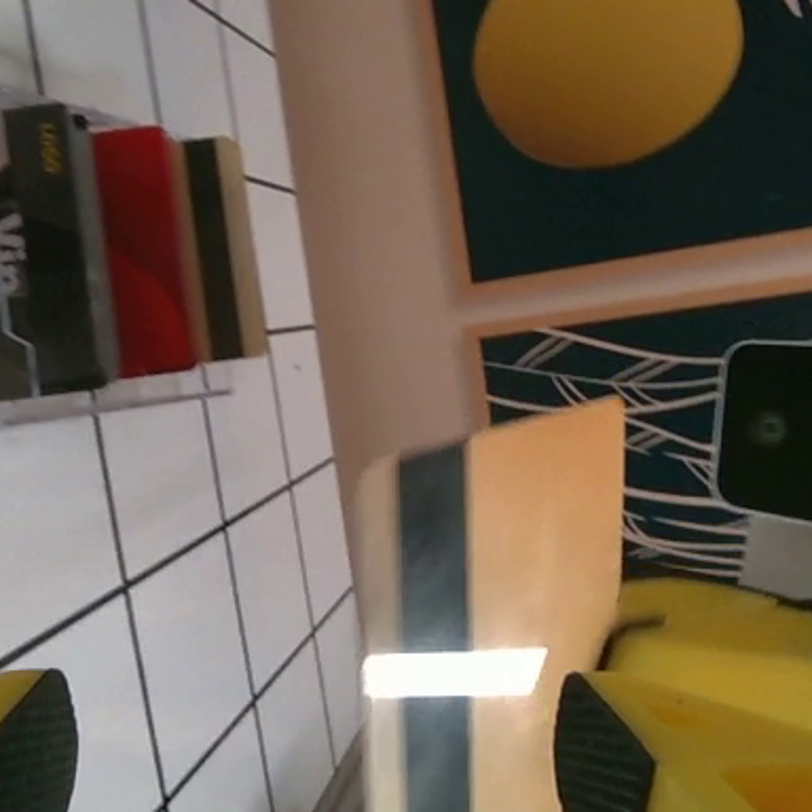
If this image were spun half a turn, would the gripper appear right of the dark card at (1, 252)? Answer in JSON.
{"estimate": "no"}
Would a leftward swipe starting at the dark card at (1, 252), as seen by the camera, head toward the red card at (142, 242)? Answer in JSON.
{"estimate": "no"}
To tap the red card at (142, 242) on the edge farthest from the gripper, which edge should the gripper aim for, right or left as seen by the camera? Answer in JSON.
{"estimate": "left"}
